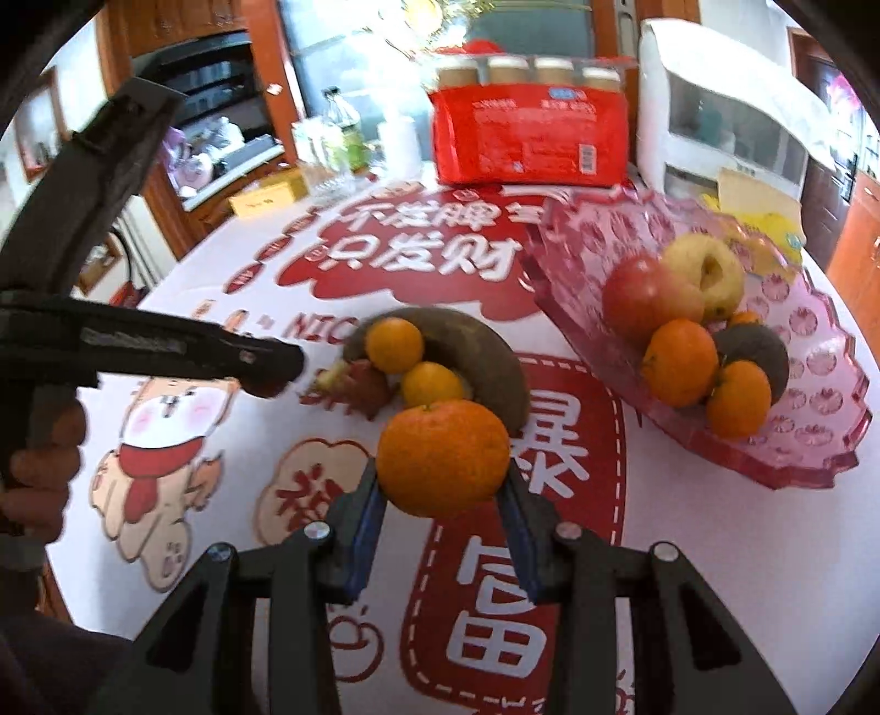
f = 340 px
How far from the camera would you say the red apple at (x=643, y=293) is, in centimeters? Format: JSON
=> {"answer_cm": 16.3}
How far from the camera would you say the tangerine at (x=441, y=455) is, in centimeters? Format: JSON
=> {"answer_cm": 9.7}
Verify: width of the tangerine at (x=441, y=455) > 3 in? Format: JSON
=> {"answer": false}
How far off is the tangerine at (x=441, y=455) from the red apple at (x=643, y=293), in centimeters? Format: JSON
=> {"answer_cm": 15.1}
